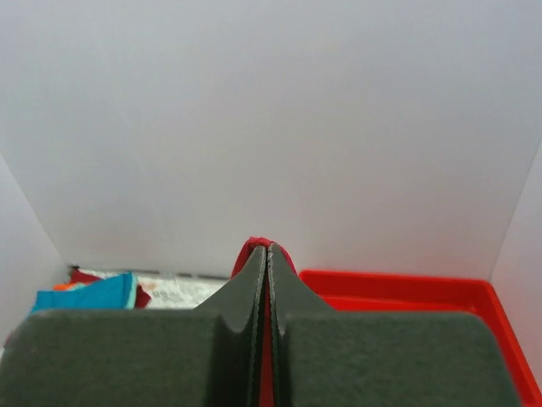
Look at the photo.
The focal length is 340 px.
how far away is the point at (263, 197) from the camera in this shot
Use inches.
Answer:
That's 31.0 in.
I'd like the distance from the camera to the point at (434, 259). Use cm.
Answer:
Roughly 77.7 cm.
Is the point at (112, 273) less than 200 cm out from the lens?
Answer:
Yes.
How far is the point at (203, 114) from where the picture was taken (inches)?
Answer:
Around 27.6 in.
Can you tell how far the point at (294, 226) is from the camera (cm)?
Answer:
Roughly 81.3 cm from the viewpoint.
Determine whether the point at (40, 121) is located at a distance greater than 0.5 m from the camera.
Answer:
Yes.
